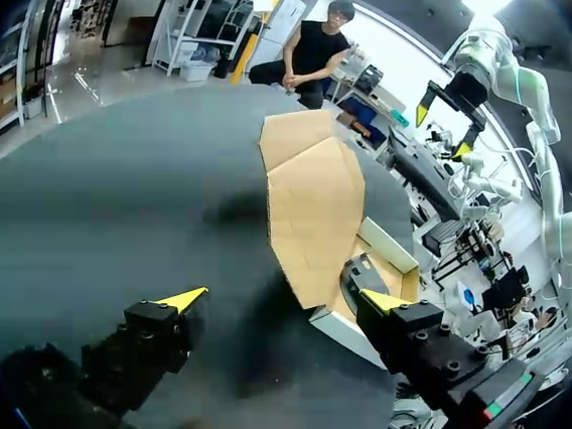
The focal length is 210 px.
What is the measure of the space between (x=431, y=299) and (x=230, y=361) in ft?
7.585

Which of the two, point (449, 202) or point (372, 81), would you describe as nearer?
point (449, 202)

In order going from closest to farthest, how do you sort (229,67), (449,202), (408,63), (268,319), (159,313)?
(159,313), (268,319), (449,202), (229,67), (408,63)

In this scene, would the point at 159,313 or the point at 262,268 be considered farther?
the point at 262,268

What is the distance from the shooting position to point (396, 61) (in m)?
3.122

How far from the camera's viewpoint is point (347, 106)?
12.664ft

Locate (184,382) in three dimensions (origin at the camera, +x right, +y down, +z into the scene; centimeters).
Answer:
(-8.3, 13.8, 12.0)

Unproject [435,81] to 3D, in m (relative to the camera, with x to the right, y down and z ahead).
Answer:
(3.079, -2.758, 2.910)

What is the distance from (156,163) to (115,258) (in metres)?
0.148

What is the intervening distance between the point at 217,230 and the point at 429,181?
4.501ft

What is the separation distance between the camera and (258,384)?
146 mm

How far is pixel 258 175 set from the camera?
1.086 ft

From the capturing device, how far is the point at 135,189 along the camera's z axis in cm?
21.0

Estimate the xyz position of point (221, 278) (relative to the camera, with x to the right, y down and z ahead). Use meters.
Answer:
(-0.065, 0.064, 0.201)

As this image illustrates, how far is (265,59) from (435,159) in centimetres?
383.3

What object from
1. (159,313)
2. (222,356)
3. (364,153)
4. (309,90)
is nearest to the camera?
(159,313)

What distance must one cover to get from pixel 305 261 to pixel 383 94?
478.0 centimetres

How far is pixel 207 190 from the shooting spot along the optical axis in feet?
0.865

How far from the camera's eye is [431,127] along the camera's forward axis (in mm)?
3455

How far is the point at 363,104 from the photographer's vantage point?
3717 mm

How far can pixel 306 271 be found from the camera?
162 mm

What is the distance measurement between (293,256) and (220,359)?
0.378 feet

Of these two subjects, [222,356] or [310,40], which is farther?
[310,40]
